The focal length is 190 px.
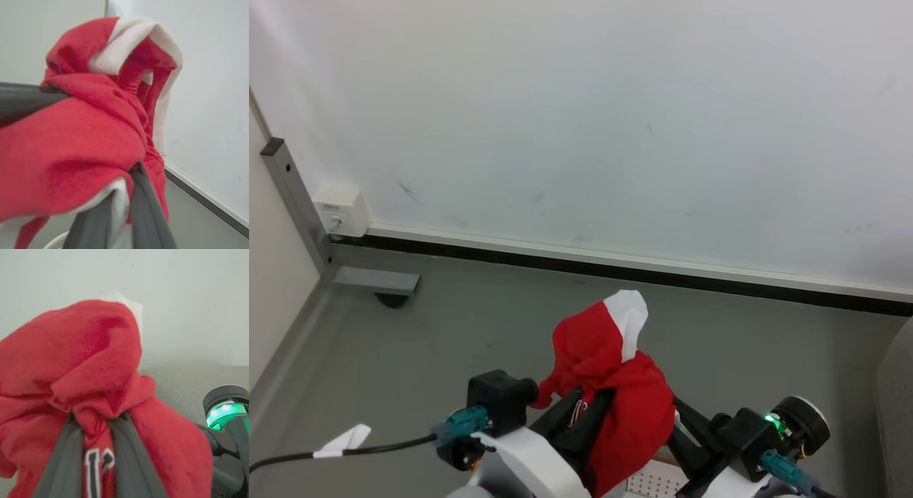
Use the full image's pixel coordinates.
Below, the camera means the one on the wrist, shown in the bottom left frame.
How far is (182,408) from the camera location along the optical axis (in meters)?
0.547

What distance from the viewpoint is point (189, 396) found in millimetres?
594

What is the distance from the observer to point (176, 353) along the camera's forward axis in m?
1.104

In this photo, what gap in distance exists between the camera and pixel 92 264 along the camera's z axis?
1.951 ft

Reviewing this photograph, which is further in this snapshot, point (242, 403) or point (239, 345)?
point (239, 345)

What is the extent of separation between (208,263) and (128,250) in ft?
1.300

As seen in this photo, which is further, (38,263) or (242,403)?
(38,263)

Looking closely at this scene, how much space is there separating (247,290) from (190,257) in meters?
0.505

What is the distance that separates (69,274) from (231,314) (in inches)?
37.47

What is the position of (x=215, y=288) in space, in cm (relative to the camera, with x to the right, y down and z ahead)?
(41.6, -39.6, 95.6)

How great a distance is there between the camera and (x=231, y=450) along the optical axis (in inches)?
5.39

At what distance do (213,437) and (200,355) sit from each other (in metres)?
1.182

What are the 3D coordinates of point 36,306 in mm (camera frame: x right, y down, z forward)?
(-276, -213, 572)

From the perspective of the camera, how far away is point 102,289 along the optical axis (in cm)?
66.3

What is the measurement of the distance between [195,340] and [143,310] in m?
0.438

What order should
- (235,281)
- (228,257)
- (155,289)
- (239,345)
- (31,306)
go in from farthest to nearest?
1. (239,345)
2. (235,281)
3. (228,257)
4. (155,289)
5. (31,306)

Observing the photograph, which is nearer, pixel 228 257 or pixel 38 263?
pixel 38 263

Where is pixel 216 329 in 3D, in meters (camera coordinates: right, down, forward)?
(0.507, -0.246, 1.162)

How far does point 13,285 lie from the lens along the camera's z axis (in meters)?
0.503

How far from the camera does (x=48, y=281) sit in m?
0.551

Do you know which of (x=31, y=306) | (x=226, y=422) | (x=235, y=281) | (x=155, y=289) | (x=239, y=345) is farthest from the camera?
(x=239, y=345)

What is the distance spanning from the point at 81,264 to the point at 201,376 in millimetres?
542

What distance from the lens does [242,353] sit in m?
1.521
